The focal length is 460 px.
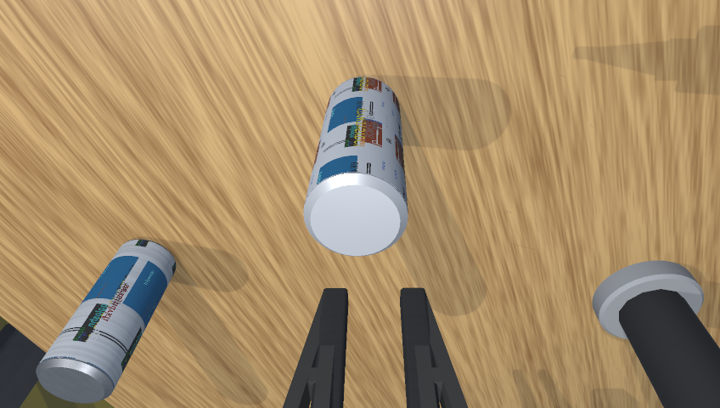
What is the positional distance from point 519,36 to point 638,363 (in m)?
0.400

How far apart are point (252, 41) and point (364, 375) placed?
15.32 inches

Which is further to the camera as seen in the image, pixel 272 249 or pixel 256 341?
pixel 256 341

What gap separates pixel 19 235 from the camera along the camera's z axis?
42.3 cm

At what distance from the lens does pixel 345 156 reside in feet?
0.751

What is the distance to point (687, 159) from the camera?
1.148 ft

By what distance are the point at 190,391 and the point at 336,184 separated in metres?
0.469

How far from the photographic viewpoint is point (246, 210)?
395 mm

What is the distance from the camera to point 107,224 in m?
0.411

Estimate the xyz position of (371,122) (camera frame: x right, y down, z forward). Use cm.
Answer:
(0.7, -4.6, 26.0)

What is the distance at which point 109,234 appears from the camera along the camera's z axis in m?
0.418

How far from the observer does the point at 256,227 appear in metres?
0.406

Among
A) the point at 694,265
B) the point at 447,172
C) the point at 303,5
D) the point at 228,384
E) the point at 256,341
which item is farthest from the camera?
the point at 228,384

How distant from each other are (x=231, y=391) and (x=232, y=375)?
0.114ft

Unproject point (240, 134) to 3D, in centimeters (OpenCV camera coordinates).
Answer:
(-9.2, -5.4, 35.2)

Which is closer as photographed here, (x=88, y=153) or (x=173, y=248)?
(x=88, y=153)

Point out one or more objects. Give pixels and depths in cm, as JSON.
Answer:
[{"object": "can", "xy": [358, 172], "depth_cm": 21.6}]

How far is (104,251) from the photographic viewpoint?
1.412 ft
